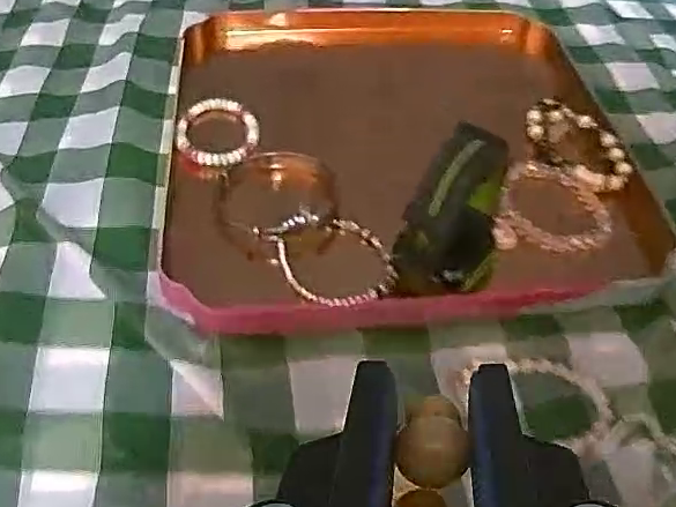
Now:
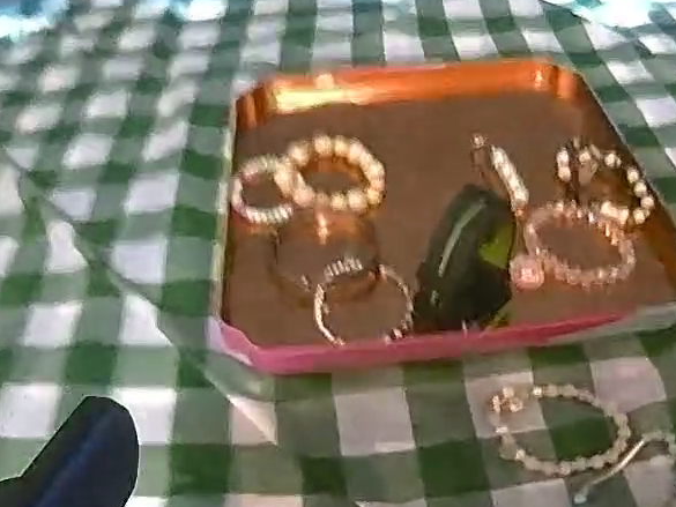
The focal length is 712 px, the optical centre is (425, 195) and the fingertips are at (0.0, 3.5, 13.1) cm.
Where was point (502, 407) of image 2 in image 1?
[472, 381]
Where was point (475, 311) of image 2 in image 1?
[459, 264]
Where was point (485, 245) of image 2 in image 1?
[476, 190]
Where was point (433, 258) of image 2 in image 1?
[423, 198]
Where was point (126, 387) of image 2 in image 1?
[55, 346]
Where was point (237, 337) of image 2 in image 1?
[180, 293]
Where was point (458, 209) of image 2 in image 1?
[453, 149]
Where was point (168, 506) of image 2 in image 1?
[100, 484]
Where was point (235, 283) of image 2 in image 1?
[177, 232]
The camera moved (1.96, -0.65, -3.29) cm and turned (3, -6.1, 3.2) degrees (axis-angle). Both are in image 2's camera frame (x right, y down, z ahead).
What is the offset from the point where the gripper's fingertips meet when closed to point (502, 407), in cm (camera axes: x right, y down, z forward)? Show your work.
Same point in image 1: (472, 381)
Lens distortion: small
Without the rotation = (472, 381) rotated by (-3, 6.1, -3.2) degrees = (562, 419)
Parallax in x = 562 − 502 = 60 px
Pixels from centre = 562 − 425 = 137 px
Depth = (focal length × move right − pixels from centre × move ahead) ÷ parallax = (712 × 1.96 − 137 × (-3.29)) ÷ 60 = (1395.52 − (-450.73)) ÷ 60 = 1846.25 ÷ 60 = 30.8 cm
Right of the camera ≈ 3.4 cm
Down from the camera ≈ 9.5 cm
From the fingertips = (right, down, depth) − fingertips = (3.4, 9.5, 30.8) − (0.0, 3.5, 13.1) = (3.4, 6.0, 17.7) cm
Between the fingers? no
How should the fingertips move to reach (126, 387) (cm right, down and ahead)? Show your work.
Same point in image 1: (55, 346)
Lens distortion: too large to triangulate
Estimated depth ≈ 30.6 cm
Right of the camera ≈ -14.1 cm
Down from the camera ≈ 9.1 cm
From the fingertips = (right, down, depth) − fingertips = (-14.1, 9.1, 30.6) − (0.0, 3.5, 13.1) = (-14.1, 5.6, 17.5) cm
Between the fingers? no
